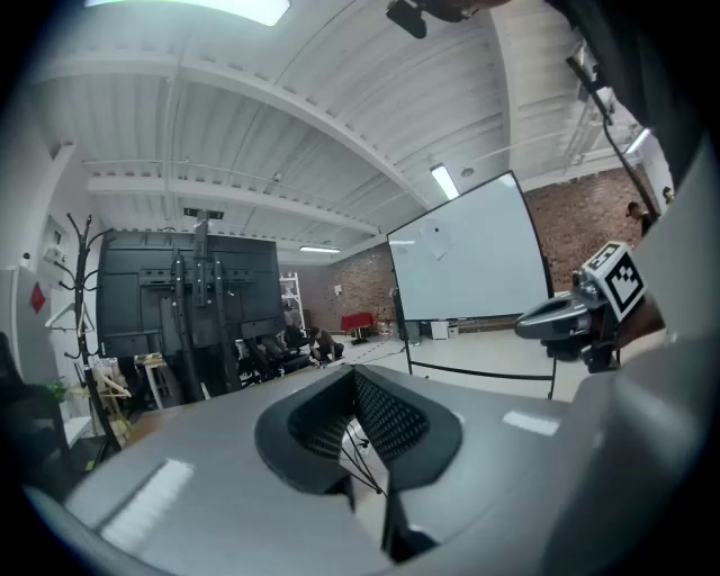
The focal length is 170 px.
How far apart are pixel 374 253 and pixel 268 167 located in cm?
295.0

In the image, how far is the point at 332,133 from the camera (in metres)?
1.20

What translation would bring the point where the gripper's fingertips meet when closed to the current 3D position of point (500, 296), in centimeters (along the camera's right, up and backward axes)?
(87.7, -1.1, -74.6)

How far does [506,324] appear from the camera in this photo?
2.30 m

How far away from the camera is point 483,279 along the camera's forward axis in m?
0.94

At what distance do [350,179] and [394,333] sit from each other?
3049mm

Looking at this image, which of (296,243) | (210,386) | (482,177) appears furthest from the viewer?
(296,243)

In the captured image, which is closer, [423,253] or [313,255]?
[423,253]

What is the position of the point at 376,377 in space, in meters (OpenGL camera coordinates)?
(0.012, -0.052, -0.088)

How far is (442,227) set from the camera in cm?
111.6

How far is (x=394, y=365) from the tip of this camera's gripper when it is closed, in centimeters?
241.8

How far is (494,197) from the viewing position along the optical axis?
0.81 m

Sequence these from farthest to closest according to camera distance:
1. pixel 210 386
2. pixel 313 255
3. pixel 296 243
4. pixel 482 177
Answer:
pixel 313 255 → pixel 296 243 → pixel 482 177 → pixel 210 386

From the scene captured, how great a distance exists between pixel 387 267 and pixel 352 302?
129.0 centimetres

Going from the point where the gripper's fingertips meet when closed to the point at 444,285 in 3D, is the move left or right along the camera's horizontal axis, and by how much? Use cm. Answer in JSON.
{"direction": "right", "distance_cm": 64.0}

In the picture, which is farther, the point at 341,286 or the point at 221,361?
the point at 341,286

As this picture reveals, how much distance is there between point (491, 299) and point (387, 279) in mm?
2997

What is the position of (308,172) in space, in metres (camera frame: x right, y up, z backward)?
(-0.599, 1.458, -1.906)

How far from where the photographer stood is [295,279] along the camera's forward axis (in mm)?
3707

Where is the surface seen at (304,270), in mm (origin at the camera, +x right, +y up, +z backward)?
(-1569, 472, -5068)

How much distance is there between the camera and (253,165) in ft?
5.08

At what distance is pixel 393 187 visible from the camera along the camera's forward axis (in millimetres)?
2484

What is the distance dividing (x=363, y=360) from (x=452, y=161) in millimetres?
3290

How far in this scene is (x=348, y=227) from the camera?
3.42 metres

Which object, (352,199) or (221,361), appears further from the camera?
(352,199)

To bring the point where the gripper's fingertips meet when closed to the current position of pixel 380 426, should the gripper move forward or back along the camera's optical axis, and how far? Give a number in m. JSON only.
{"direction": "back", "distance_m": 0.034}

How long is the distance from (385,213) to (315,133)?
222.6 cm
